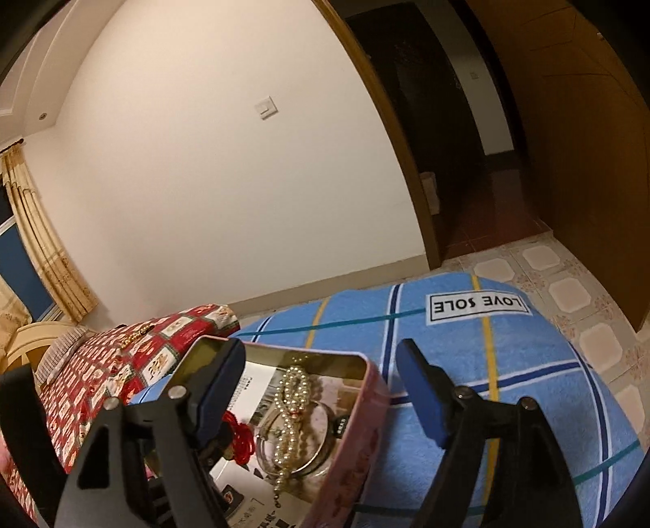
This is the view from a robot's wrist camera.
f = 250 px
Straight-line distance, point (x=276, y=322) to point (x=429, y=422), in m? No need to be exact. Estimated: 0.23 meters.
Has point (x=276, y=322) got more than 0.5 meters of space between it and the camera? No
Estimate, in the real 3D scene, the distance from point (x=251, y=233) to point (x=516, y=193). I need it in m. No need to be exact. Close to 2.06 meters.
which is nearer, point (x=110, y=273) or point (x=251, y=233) Pretty sure it's point (x=251, y=233).
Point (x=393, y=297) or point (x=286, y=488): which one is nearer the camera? Going with point (x=286, y=488).
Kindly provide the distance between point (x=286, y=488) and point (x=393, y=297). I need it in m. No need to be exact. My estimate is 0.19 meters.
